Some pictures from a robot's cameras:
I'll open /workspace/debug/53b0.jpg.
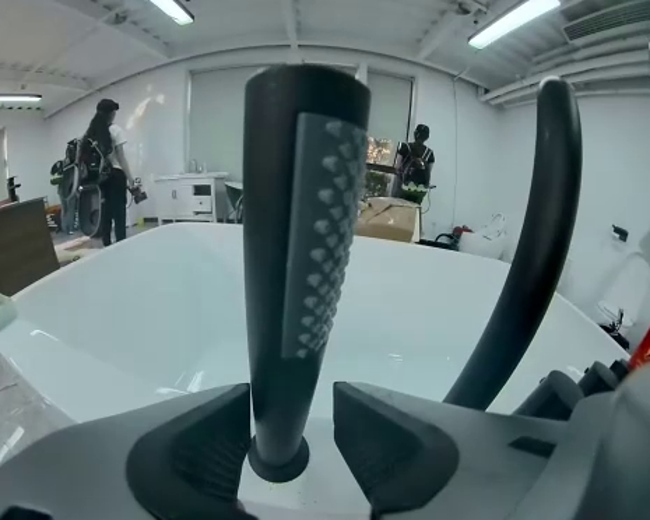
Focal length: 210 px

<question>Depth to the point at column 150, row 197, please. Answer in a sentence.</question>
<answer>The estimated depth of the point at column 150, row 197 from the camera is 4.20 metres.</answer>
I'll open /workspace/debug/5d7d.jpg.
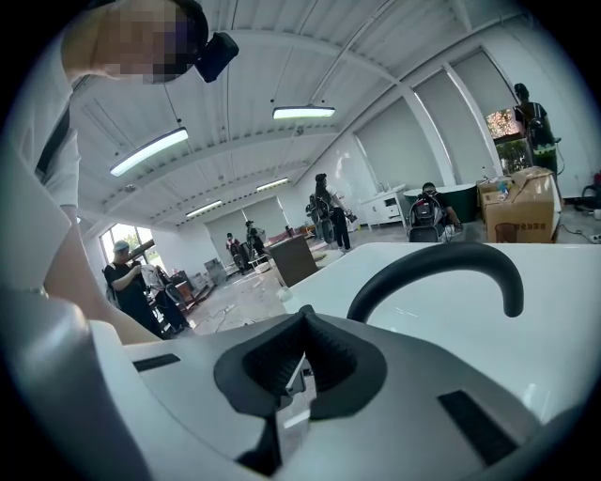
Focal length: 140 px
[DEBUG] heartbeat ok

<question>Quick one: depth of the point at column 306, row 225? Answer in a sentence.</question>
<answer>The range from the camera to the point at column 306, row 225 is 7.08 metres.</answer>
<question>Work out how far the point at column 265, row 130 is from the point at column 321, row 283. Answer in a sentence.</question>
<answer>As the crow flies, the point at column 265, row 130 to the point at column 321, row 283 is 4.51 metres.</answer>
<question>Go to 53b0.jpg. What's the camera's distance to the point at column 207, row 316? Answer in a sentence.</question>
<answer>Along the camera's viewing axis, the point at column 207, row 316 is 0.98 metres out.</answer>
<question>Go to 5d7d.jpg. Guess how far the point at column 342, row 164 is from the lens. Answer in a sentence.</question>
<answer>The camera sees the point at column 342, row 164 at a depth of 5.61 metres.</answer>
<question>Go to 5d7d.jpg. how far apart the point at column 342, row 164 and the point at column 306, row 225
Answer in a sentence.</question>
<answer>The point at column 342, row 164 and the point at column 306, row 225 are 3.30 metres apart.</answer>
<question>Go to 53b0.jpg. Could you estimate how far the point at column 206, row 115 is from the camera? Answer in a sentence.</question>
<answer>The camera is separated from the point at column 206, row 115 by 4.00 metres.</answer>
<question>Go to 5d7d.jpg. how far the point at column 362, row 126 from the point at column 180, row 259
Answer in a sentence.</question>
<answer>In the real scene, the point at column 362, row 126 and the point at column 180, row 259 are separated by 9.75 metres, point to point.</answer>
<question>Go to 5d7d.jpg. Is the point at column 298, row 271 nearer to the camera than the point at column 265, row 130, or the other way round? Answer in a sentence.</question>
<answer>Comparing the point at column 265, row 130 with the point at column 298, row 271, the nearer to the camera is the point at column 298, row 271.</answer>
